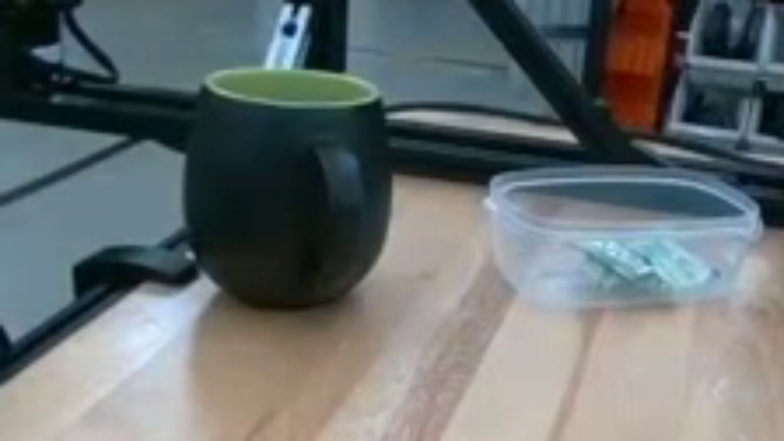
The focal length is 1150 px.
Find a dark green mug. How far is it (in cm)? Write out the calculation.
Location: (288, 180)
Endpoints: (183, 189), (390, 189)
Size in the image = 390 - 183 = 207 px
Actual size ≈ 9.8 cm
Distance = focal length * actual size / size in the image = 1150 * 9.8 / 207 = 54.4 cm
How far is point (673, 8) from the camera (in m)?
2.785
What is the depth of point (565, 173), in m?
0.704
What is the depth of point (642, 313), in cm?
58.0
